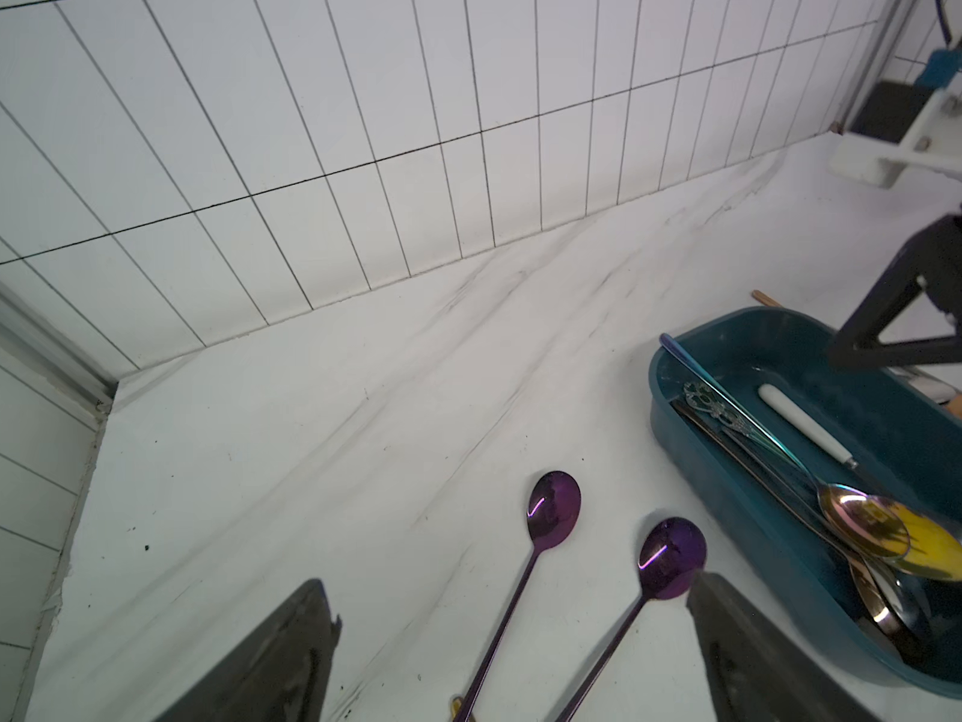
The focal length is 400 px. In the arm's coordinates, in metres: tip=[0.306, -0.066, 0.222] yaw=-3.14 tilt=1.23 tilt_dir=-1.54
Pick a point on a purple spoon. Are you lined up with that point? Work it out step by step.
Purple spoon: pixel (672, 552)
Going straight down, the gripper lands at: (525, 701)
Gap right in the image ≈ 0.102 m
Gap up in the image ≈ 0.072 m
Image right, in the arm's axes = (cos(yaw), sin(yaw)) = (cos(-3.14), sin(-3.14)) = (-1.000, -0.002)
Image up, in the arm's axes = (-sin(yaw), cos(yaw)) = (0.002, -1.000)
Move = gap right × image right + gap up × image up = 0.102 × (-1.000, -0.002) + 0.072 × (0.002, -1.000) = (-0.102, -0.072) m
New position = tip + move = (0.306, -0.066) + (-0.102, -0.072) = (0.204, -0.138) m
Distance to move = √((-0.102)² + (-0.072)²) = 0.125 m
Lined up (within 0.02 m)? 0.125 ≥ 0.02, so no
